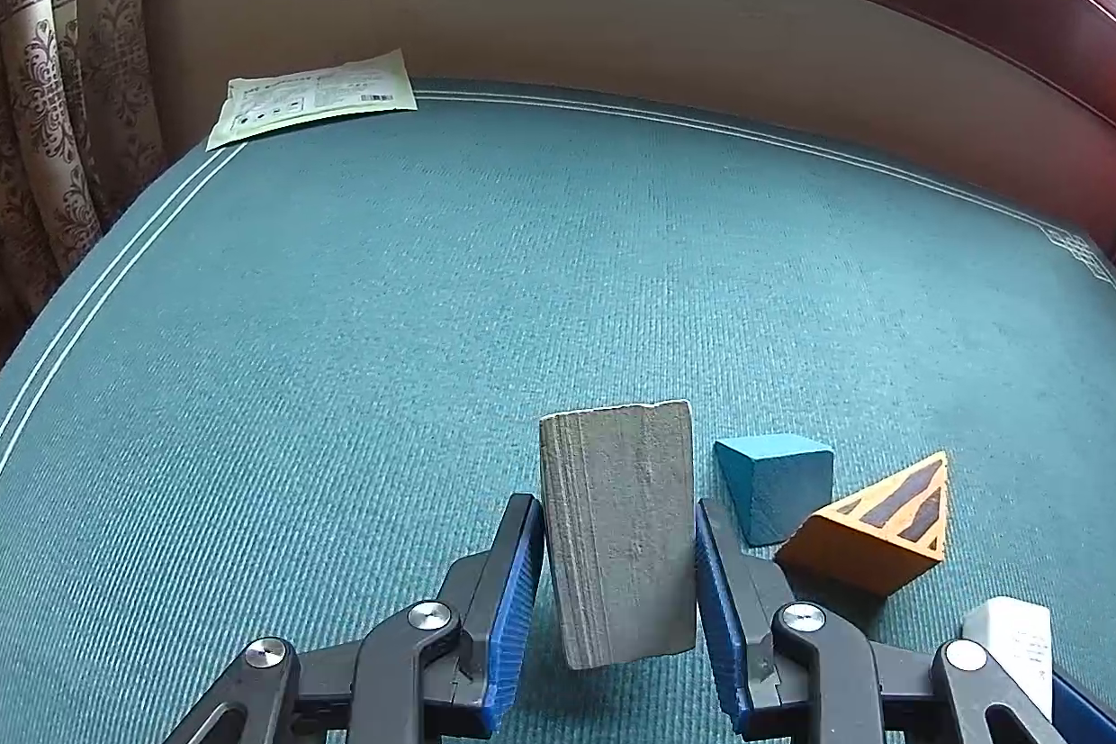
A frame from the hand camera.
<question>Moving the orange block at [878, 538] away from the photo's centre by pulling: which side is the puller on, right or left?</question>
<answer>right</answer>
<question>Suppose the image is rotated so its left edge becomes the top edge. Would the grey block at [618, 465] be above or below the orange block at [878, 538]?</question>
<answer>above</answer>
